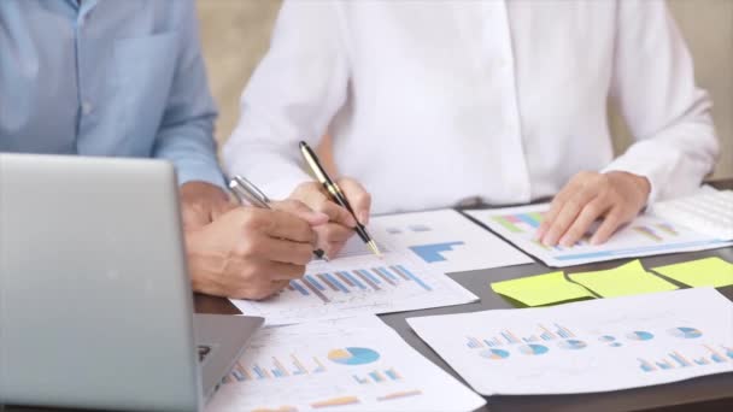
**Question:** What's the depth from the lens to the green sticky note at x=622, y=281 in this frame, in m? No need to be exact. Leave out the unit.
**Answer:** 1.3

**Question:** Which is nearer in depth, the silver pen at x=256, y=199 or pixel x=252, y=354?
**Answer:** pixel x=252, y=354

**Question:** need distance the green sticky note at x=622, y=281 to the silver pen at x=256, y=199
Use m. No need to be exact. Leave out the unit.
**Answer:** 0.3

